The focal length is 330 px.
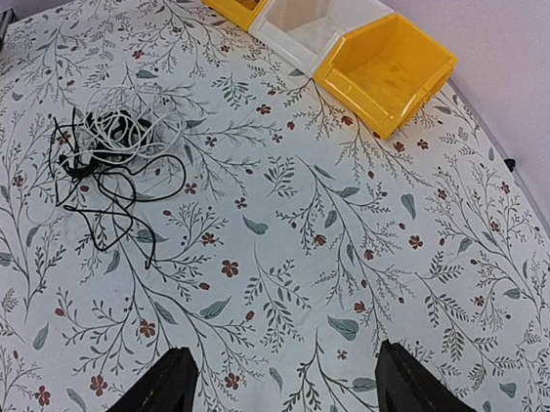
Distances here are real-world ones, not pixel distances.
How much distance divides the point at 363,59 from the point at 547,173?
1.091ft

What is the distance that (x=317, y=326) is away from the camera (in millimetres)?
293

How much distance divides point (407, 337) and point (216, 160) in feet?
0.893

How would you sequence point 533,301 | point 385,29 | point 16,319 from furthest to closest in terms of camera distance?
point 385,29 > point 533,301 > point 16,319

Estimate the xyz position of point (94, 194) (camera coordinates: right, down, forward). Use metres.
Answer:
(-0.191, -0.010, 0.318)

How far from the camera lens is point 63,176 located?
321 millimetres

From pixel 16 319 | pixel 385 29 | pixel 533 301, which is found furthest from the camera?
pixel 385 29

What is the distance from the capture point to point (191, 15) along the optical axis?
46.5 centimetres

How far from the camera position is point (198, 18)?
0.463m

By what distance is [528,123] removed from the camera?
39.2 cm

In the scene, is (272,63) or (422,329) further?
(272,63)

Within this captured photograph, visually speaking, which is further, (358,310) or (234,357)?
(358,310)

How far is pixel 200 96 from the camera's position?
1.281ft

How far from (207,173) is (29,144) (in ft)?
0.776

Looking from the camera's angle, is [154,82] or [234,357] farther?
[154,82]

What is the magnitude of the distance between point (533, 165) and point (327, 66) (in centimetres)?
35.5

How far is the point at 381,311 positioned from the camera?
30.6 cm

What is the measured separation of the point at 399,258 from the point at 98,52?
48.9 cm

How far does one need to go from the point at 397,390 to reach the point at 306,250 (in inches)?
9.63

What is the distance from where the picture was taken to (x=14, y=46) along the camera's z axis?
1.315ft

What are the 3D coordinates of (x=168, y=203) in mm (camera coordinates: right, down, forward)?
(-108, -2, 326)

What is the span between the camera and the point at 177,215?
0.322 metres

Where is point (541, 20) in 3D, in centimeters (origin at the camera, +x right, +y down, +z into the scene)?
(36.8, -25.2, 30.3)
